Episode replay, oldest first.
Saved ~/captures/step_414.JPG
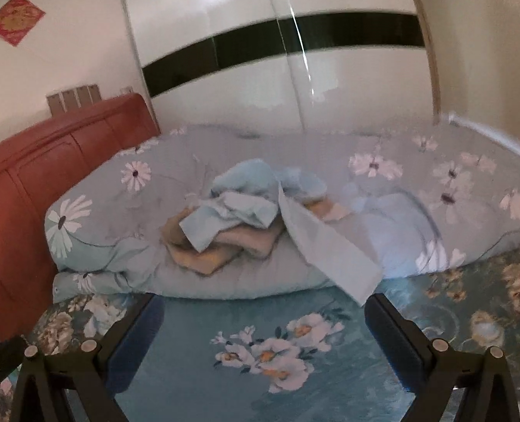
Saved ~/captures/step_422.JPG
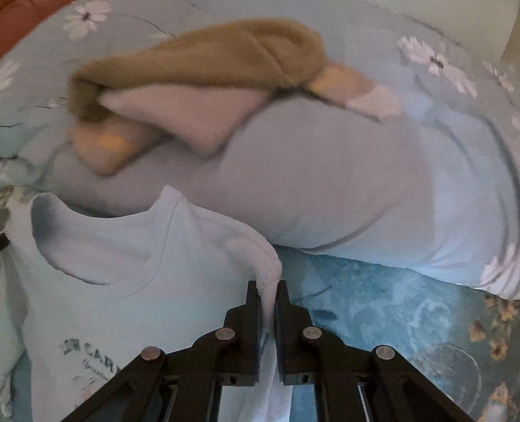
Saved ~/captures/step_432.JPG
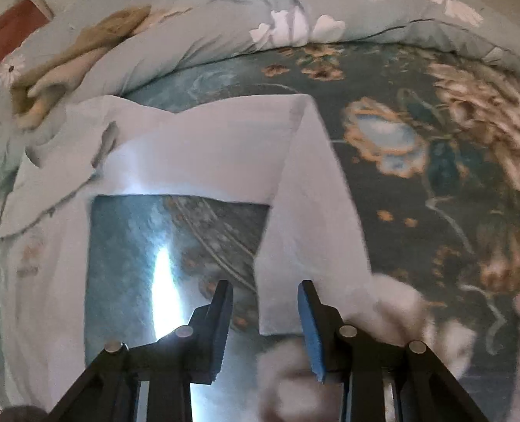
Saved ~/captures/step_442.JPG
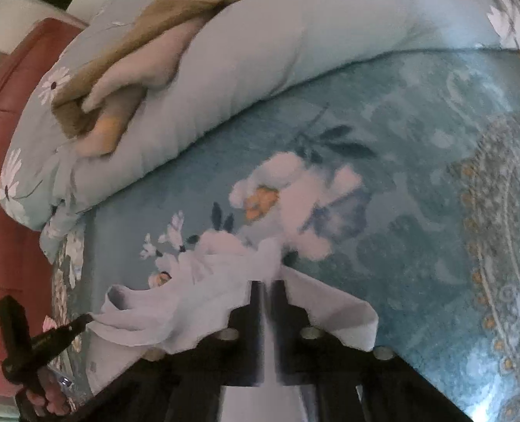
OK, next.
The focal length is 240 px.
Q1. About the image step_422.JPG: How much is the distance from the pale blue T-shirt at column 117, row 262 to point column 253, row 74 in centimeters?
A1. ~20.9 cm

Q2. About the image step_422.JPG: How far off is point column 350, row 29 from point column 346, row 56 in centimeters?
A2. ~18.2 cm

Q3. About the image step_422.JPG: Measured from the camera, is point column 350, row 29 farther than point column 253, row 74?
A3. yep

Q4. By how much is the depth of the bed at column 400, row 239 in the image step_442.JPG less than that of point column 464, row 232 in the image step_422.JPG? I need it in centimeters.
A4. 7.8 cm

